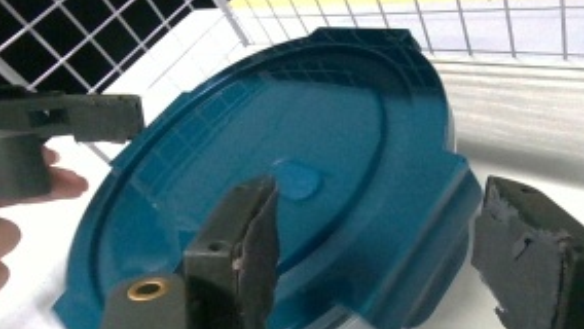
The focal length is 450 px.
**Depth of the point at <286, 112> from the viewer?**
19.3 centimeters.

**Depth of the point at <389, 126> from the viewer?**
15.2 centimeters.

**Depth of the point at <278, 122> from the viewer?**
19.1 centimeters.

**Depth of the point at <118, 315> from the viewer?**
6.3 centimeters.

**Depth of the point at <165, 167> from the viewer?**
20.9 centimeters.

**Depth of the point at <233, 301> from the viewer?**
7.1 centimeters.

